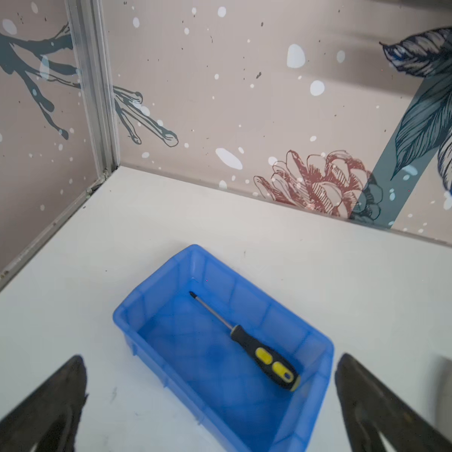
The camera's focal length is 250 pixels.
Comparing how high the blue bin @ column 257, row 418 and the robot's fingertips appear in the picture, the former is lower.
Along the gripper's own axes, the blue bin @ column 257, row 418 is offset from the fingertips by 1.9 inches to the right, 7.5 inches down and 3.1 inches forward.
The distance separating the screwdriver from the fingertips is 8.2 inches.
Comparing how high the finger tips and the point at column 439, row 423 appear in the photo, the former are higher.
